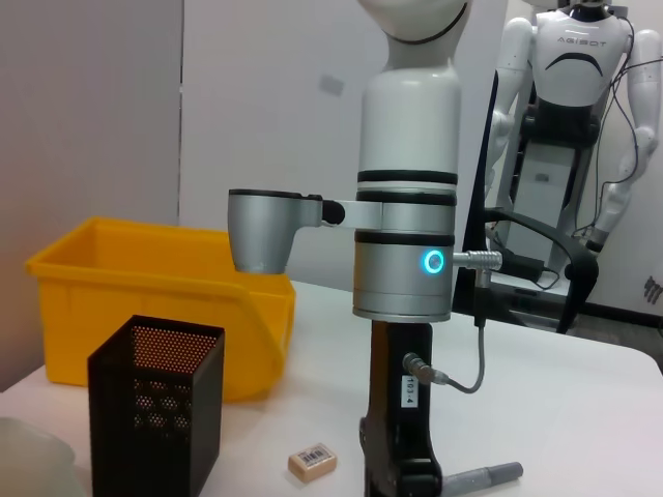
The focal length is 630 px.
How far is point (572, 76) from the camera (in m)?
2.121
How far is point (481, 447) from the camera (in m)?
0.538
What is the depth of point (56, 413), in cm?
52.5
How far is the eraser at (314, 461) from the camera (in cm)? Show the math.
Real size ≈ 3.5 cm
Edge pixels: (292, 473), (333, 452)
Size in pixels = √((333 − 292)² + (473 − 452)²) = 46 px
Depth = focal length × real size / size in pixels = 630 × 3.5 / 46 = 47.9 cm
